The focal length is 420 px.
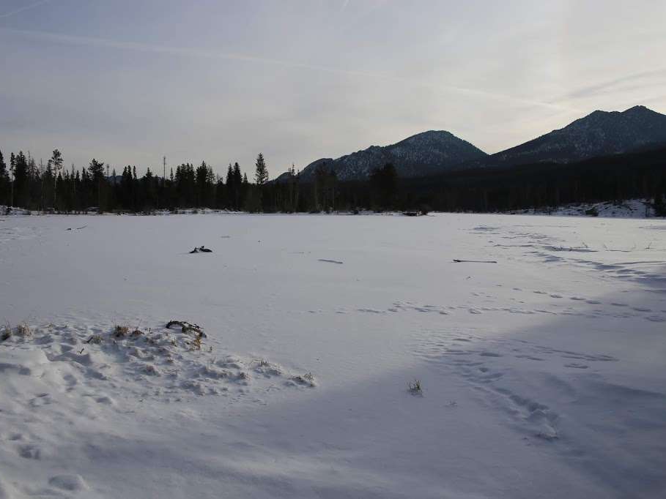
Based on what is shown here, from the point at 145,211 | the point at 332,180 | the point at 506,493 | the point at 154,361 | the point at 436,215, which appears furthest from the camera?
the point at 332,180

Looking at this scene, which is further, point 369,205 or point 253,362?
point 369,205

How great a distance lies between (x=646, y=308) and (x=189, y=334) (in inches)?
260

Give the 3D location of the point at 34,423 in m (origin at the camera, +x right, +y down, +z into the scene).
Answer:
(-2.15, 1.25, 2.98)

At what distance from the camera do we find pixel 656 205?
2280 inches

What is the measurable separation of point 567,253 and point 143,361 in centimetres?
1260

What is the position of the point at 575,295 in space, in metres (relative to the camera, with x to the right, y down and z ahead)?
(4.20, 0.81, 7.43)

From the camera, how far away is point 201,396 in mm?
3636

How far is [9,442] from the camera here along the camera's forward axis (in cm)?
271

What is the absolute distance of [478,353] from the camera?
4712 mm

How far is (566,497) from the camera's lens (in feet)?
7.97

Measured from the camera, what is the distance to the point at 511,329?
559 cm

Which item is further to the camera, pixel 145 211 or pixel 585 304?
pixel 145 211

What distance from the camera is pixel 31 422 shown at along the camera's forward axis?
2984 millimetres

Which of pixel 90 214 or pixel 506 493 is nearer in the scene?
pixel 506 493

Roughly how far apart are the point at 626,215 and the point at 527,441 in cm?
7122

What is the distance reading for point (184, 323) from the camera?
5417 millimetres

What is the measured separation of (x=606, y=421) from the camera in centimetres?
320

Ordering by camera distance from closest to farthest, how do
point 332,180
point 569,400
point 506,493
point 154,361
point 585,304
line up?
point 506,493 < point 569,400 < point 154,361 < point 585,304 < point 332,180

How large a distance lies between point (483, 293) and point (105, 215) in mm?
50536

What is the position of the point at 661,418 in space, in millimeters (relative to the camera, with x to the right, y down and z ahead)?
(2426, 1252, 3176)

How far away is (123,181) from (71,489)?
85.0 m

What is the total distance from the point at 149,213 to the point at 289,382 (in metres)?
60.1
